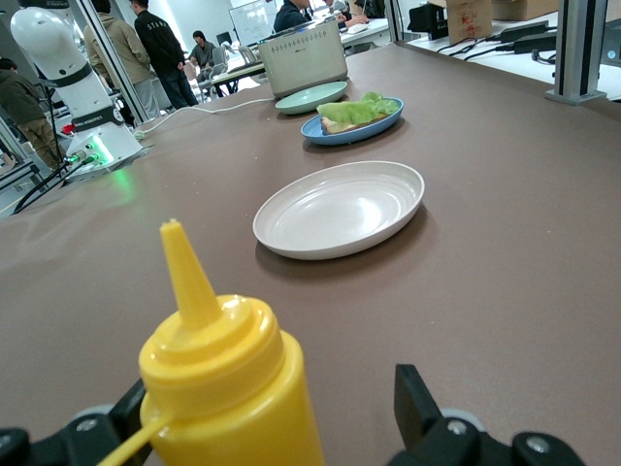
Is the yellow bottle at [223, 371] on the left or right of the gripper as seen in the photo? left
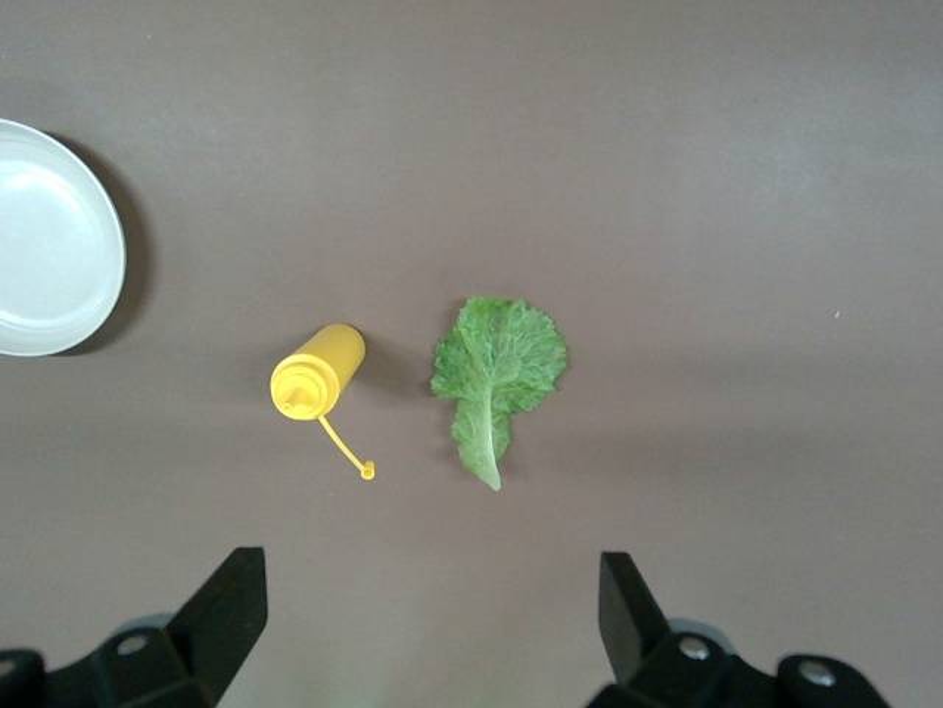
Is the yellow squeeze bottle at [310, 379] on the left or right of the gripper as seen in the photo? left
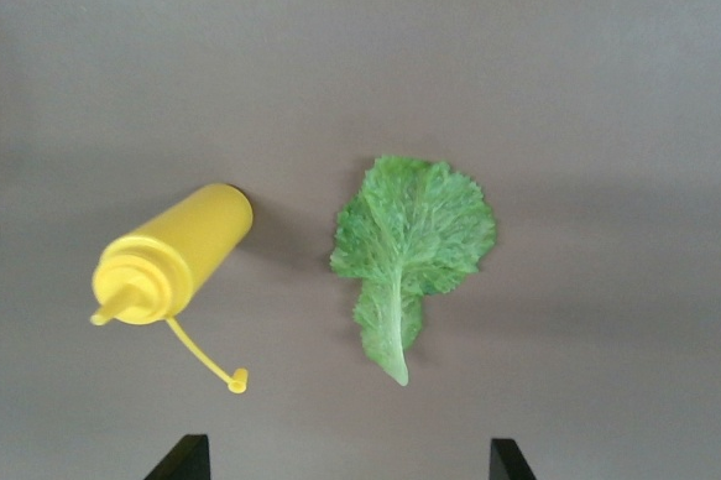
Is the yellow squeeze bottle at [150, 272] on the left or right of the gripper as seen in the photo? left
